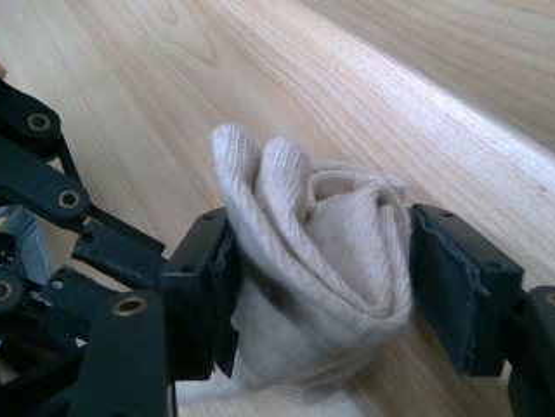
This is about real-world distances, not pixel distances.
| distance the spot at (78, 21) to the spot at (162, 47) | 10 cm. |
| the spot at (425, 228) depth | 8 cm. |
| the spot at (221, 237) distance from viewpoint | 8 cm. |
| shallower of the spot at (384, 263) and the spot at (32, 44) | The spot at (384, 263). |
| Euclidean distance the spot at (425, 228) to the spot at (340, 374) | 4 cm. |
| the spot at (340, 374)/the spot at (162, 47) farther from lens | The spot at (162, 47). |
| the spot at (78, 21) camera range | 25 cm. |
